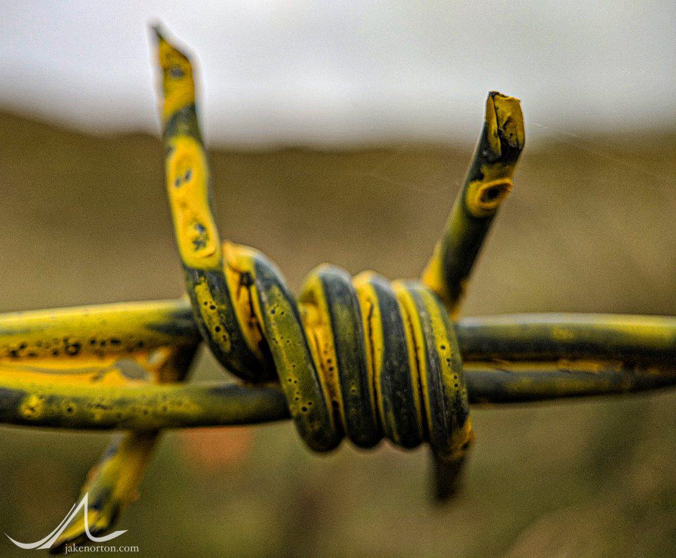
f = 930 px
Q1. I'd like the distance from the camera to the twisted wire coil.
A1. 6.0 cm

